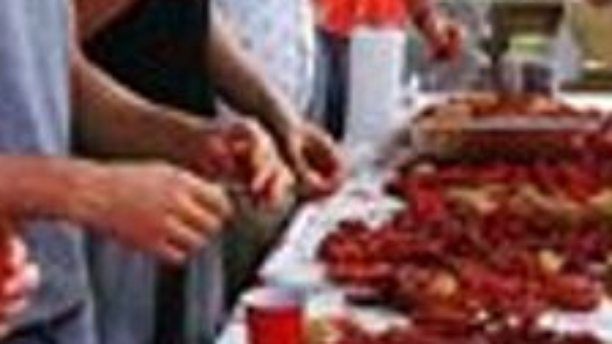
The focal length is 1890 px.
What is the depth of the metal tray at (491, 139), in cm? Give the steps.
Opposite edges: (408, 139), (592, 136)
Real size ~ 33.8 cm
Apparent size = sqrt((592 - 408)**2 + (139 - 136)**2) = 184 px
Depth = focal length * real size / apparent size = 1890 * 33.8 / 184 = 347.2 cm
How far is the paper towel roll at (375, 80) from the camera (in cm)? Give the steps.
Opposite edges: (378, 28), (373, 144)
Real size ~ 23.4 cm
Apparent size = sqrt((378 - 373)**2 + (144 - 28)**2) = 116 px
Depth = focal length * real size / apparent size = 1890 * 23.4 / 116 = 381.3 cm
